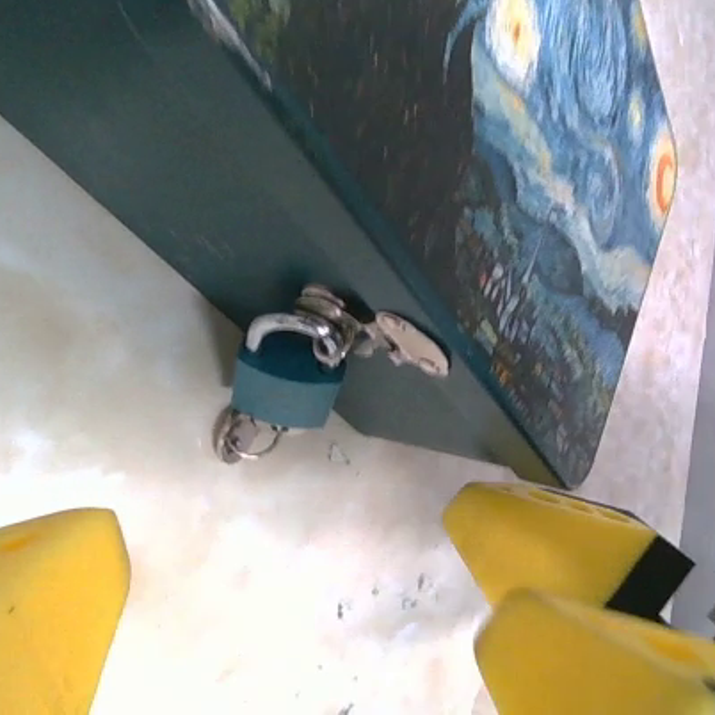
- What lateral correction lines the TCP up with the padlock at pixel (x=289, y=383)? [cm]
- 3.7 cm left.
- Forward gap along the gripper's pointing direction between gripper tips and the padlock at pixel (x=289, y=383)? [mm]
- Roughly 64 mm ahead of the tips.
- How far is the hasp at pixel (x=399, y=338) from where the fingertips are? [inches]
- Roughly 2.0 in.
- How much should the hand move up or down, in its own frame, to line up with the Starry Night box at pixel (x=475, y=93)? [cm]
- Move 4.8 cm up.
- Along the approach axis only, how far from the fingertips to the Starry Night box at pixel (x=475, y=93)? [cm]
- Estimated 6.6 cm.
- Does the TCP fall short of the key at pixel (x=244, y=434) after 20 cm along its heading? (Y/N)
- N
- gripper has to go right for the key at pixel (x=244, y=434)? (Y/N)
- N
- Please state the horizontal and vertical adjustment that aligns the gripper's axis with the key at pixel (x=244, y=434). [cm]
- Shift 5.5 cm left and 4.4 cm down.
